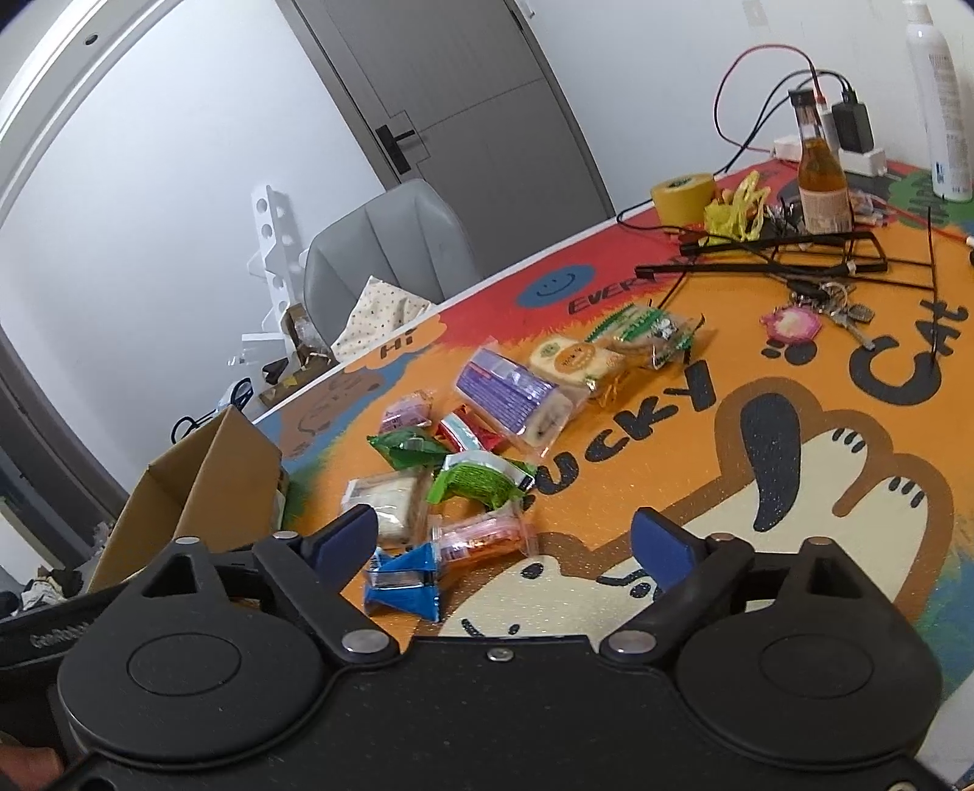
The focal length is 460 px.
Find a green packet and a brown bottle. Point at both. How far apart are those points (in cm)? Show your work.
Green packet: at (407, 449), depth ≈ 31.5 cm
Brown bottle: at (823, 185), depth ≈ 29.8 cm
Difference across the image ≈ 42.2 cm
Depth difference = 31.5 - 29.8 = 1.7 cm
Total distance = sqrt(difference across the image^2 + depth difference^2) = sqrt(42.2^2 + 1.7^2) = 42.2 cm
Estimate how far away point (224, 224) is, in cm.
170.5
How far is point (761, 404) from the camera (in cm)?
24.4
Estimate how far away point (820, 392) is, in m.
0.224
